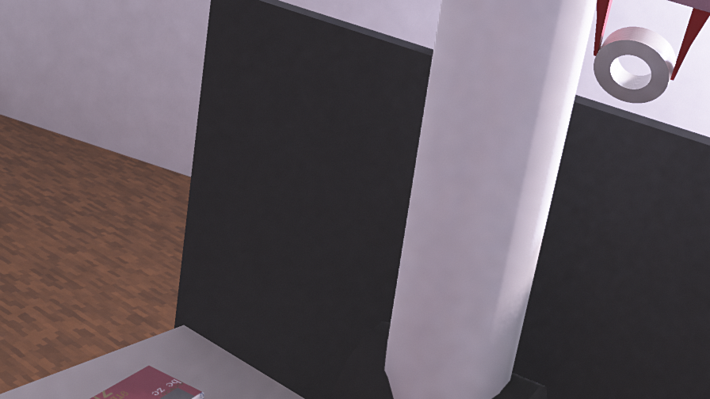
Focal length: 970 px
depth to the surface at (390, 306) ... 731 millimetres
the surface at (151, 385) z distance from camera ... 498 millimetres
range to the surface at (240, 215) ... 814 millimetres
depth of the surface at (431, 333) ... 514 millimetres
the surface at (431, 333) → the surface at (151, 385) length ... 148 millimetres
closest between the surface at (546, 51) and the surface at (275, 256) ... the surface at (546, 51)
